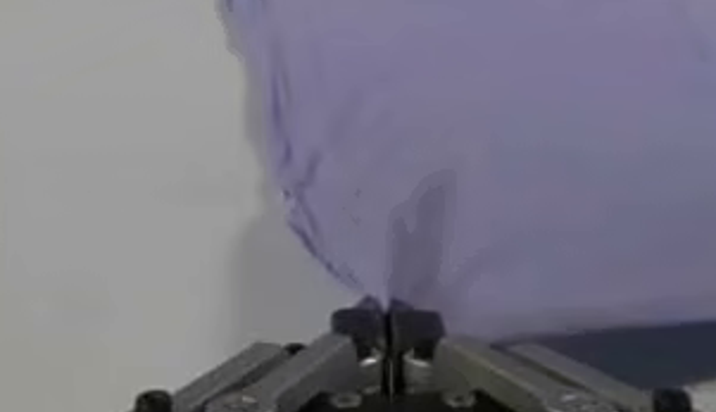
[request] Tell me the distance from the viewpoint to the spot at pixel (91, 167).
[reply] 346 millimeters or so.
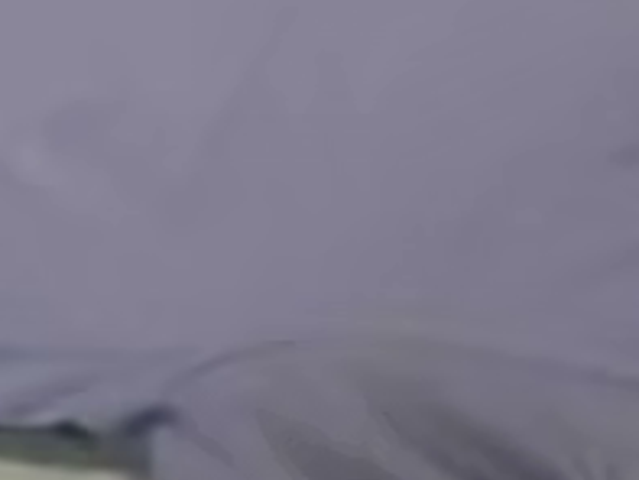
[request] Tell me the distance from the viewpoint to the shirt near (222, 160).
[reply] 492 millimeters or so.
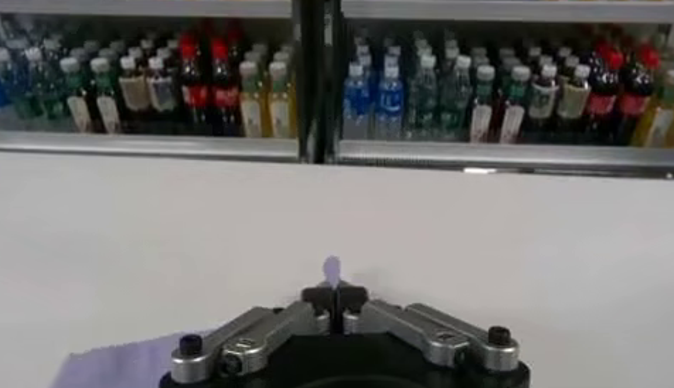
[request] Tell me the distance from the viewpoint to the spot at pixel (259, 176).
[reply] 312 millimeters or so.
